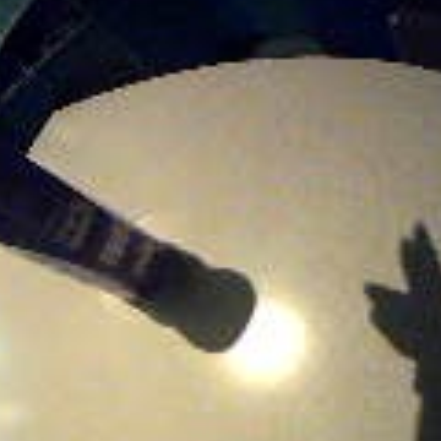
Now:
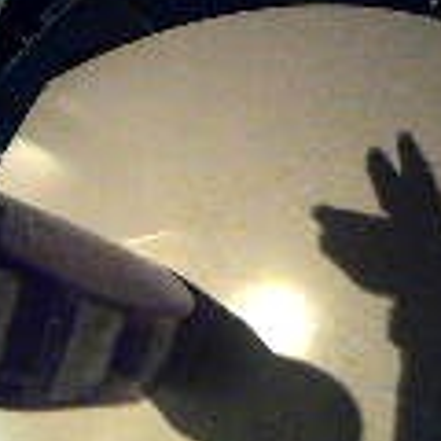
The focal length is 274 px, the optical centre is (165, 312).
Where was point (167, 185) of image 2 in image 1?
[151, 193]
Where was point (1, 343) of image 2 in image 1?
[90, 231]
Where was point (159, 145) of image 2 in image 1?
[146, 169]
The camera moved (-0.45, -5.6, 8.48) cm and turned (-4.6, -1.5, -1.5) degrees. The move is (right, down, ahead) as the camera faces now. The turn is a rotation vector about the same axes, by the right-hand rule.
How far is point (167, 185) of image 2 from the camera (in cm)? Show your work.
Same point in image 1: (151, 193)
Lens distortion: too large to triangulate
Depth by eye ≈ 14.1 cm
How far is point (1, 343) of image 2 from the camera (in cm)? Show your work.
Same point in image 1: (90, 231)
Lens distortion: too large to triangulate
Depth by eye ≈ 4.2 cm
